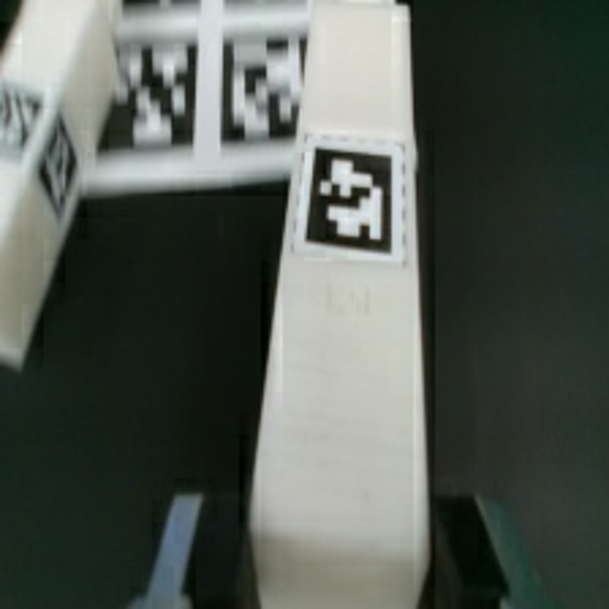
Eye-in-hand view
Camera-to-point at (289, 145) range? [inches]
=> 8 in
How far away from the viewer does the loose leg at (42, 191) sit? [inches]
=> 7 in
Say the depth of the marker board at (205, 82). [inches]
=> 9 in
